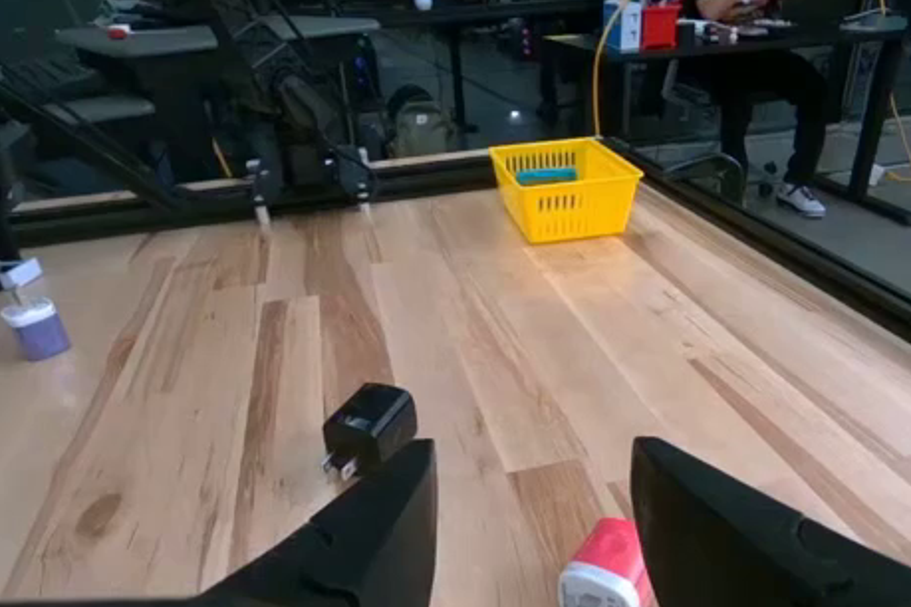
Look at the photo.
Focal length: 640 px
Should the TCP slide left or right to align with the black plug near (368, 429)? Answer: Looks like left.
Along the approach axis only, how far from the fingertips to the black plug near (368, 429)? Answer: Roughly 18.0 cm.
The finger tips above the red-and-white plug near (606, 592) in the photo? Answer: Yes.
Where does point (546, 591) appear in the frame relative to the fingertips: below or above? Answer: Point (546, 591) appears below the fingertips in the frame.
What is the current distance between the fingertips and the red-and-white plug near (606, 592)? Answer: It's 13.2 cm.
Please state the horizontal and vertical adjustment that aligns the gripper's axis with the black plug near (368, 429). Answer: It's 6.6 cm left and 8.7 cm down in the gripper's frame.
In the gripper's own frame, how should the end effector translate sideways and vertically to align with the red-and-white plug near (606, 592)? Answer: You'd move 3.2 cm right and 9.9 cm down.
